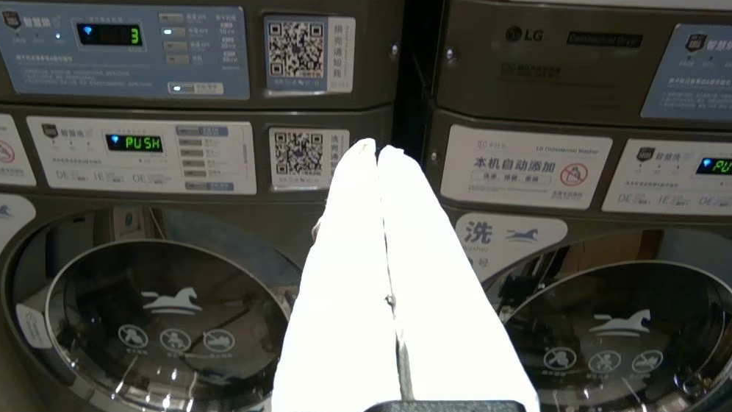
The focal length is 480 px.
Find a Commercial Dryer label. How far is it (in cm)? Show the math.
Location: (506, 168)
Endpoints: (444, 161), (599, 175)
Size in the image = √((599 − 444)² + (175 − 161)²) = 156 px
Physical size ≈ 19.5 cm
Depth = focal length × physical size ÷ size in the image = 480 × 19.5 ÷ 156 = 60.0 cm
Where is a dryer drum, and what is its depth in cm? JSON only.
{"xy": [634, 310], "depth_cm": 75.5}
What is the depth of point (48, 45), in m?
0.541
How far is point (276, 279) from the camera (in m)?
0.748
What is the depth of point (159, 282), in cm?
77.4
